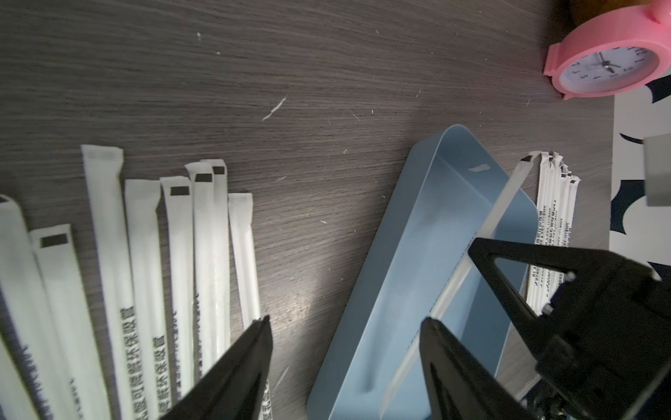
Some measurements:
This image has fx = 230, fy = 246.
Question: Check whether the blue-grey storage box at (444, 197) lies right of the TCP. Return a boolean.
Answer: true

Question: Advance the TCP 35 centimetres along its approach direction: would it remain short of the blue-grey storage box at (444, 197)? Return a boolean.
Answer: false

